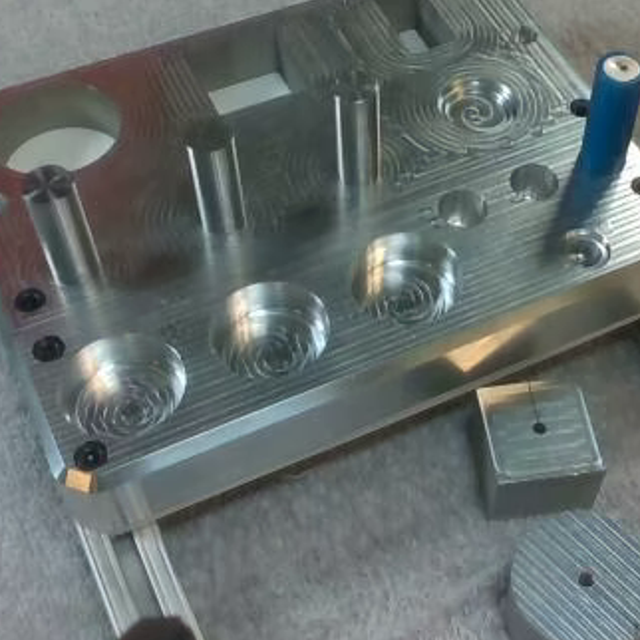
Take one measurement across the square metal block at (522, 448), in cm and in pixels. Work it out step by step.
Physical size ≈ 4.2 cm
Edge pixels: (478, 455), (596, 439)
Size in the image = √((596 - 478)² + (455 - 439)²) = 119 px
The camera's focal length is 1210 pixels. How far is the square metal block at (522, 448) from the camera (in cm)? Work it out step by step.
Depth = focal length · physical size / size in the image = 1210 · 4.2 / 119 = 42.7 cm
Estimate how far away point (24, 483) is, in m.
0.441
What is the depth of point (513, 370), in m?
0.452
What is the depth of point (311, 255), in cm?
43.7
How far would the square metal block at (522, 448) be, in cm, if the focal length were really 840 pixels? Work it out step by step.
Depth = focal length · physical size / size in the image = 840 · 4.2 / 119 = 29.6 cm
